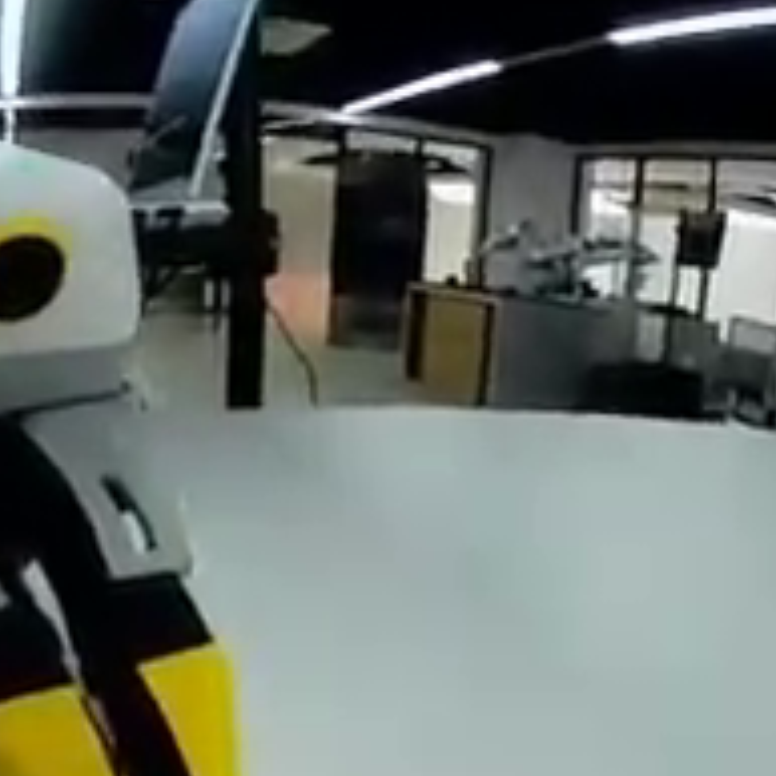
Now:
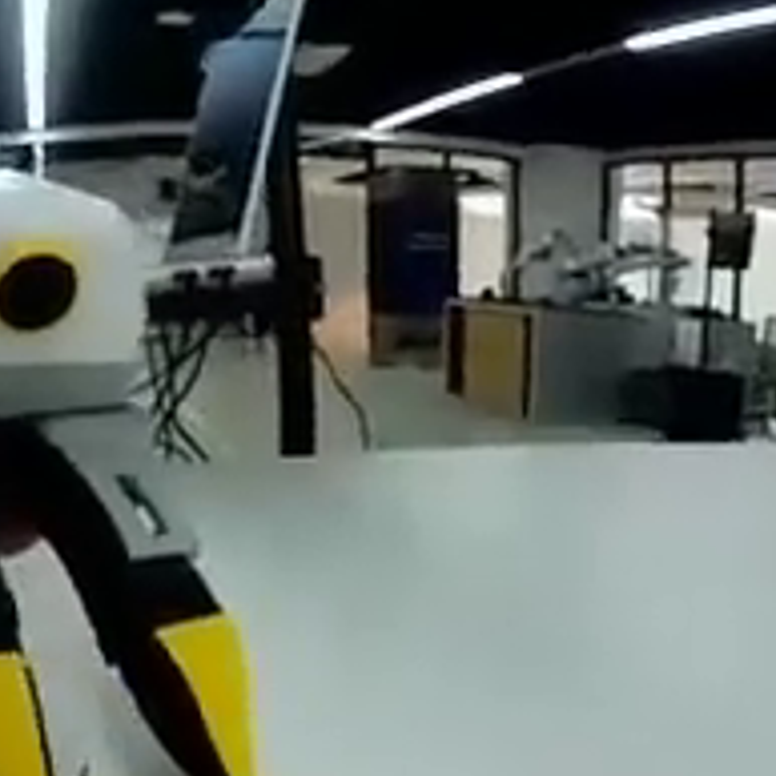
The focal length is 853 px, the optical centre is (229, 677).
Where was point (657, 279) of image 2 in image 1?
[623, 274]
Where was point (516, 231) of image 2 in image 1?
[484, 220]
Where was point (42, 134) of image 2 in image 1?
[13, 100]
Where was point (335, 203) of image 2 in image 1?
[302, 183]
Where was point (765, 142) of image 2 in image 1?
[743, 144]
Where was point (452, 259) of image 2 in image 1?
[418, 244]
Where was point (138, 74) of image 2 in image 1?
[113, 42]
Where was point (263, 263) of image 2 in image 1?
[214, 207]
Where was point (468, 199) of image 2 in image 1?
[437, 186]
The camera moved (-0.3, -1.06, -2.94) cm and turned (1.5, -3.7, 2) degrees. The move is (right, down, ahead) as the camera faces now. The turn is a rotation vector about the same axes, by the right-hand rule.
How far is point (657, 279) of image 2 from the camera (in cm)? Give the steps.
Match in image 1: (623, 274)
Lens distortion: too large to triangulate
Depth by eye ~ 449.3 cm
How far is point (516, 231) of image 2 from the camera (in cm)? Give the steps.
Match in image 1: (484, 220)
Lens distortion: too large to triangulate
Depth by eye ~ 542.8 cm
